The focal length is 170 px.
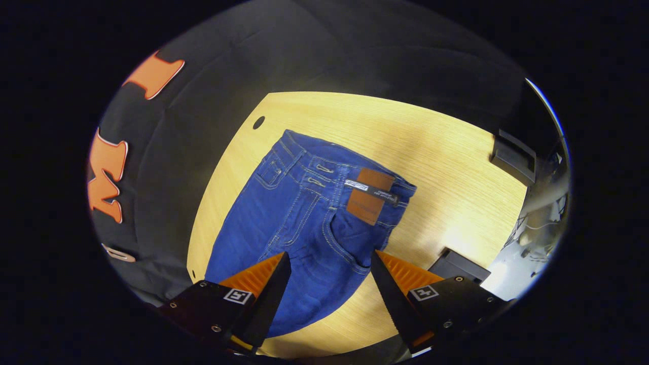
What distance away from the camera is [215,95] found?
364 millimetres

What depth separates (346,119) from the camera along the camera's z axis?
0.28m

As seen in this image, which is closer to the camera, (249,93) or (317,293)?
(317,293)

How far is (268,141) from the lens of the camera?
0.38 meters

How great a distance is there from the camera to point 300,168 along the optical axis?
27.7cm

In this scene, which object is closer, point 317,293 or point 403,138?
point 317,293

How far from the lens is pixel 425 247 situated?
0.16 meters

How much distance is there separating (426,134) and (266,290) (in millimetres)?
279

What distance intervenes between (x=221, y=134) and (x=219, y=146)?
0.06 m

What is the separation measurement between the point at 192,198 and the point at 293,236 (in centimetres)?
58.4

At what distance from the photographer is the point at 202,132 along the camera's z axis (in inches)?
16.20

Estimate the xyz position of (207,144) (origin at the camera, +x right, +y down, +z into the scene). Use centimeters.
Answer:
(-43.1, -17.5, 45.8)

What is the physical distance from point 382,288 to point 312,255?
127mm

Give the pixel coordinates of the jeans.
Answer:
[304,213]

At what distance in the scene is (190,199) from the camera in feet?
1.66

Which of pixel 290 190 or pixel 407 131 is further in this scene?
pixel 290 190

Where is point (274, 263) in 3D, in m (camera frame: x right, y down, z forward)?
(-0.043, 0.074, 0.118)

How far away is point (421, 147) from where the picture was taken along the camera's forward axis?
19.9 centimetres
